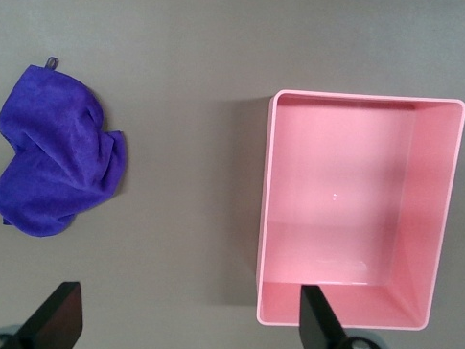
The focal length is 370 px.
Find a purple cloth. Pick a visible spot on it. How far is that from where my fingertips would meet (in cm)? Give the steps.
Where the fingertips would meet: at (194, 291), depth: about 16.4 cm
Purple cloth: at (66, 169), depth: about 53.5 cm
Ahead = object depth - fingertip depth = 53.5 - 16.4 = 37.1 cm
Right of the fingertips: about -20.9 cm
Down from the fingertips: about -4.2 cm
Total distance = sqrt(ahead^2 + right^2 + down^2) = sqrt(37.1^2 + (-20.9)^2 + (-4.2)^2) = 42.8 cm
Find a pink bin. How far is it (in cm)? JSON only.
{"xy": [360, 165], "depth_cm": 56.9}
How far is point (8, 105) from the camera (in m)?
0.541
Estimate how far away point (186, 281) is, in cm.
60.8
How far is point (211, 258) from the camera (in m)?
0.600
